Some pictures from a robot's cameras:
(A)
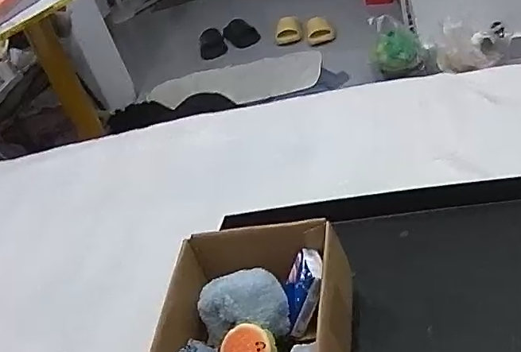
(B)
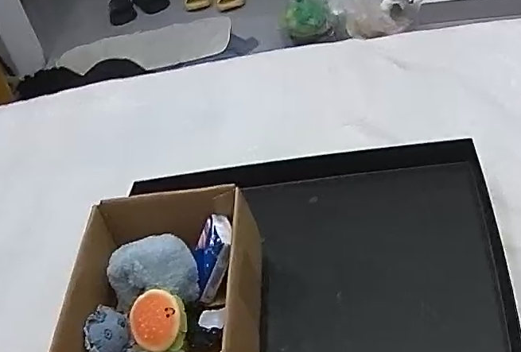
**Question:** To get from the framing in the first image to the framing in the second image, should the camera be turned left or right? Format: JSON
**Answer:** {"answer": "right"}

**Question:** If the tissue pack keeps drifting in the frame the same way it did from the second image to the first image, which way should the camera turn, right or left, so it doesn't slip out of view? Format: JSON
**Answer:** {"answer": "right"}

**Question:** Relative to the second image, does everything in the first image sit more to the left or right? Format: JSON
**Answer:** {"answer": "right"}

